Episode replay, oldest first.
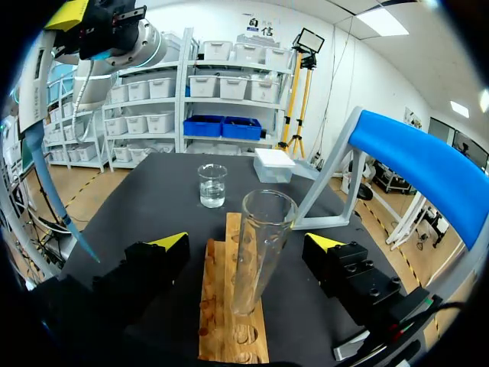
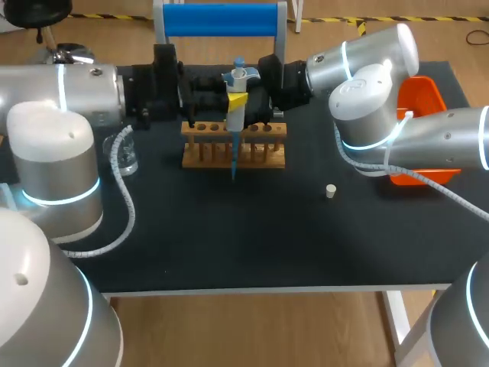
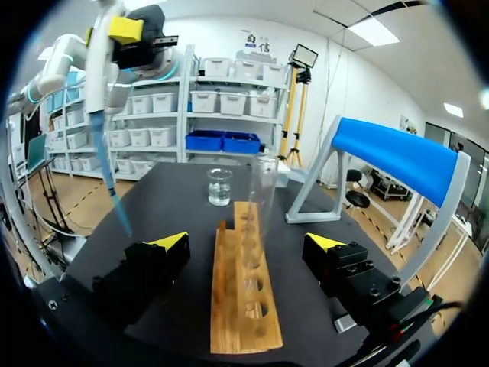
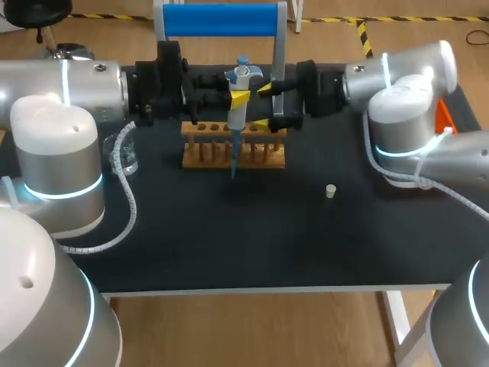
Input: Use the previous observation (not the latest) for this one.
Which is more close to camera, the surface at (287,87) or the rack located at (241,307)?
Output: That's the rack located at (241,307).
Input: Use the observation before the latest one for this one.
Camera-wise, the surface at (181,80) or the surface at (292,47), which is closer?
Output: Looks like the surface at (181,80).
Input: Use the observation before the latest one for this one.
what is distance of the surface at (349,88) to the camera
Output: Approximately 2.1 m.
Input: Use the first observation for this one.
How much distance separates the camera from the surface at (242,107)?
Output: The camera is 2.1 m from the surface at (242,107).
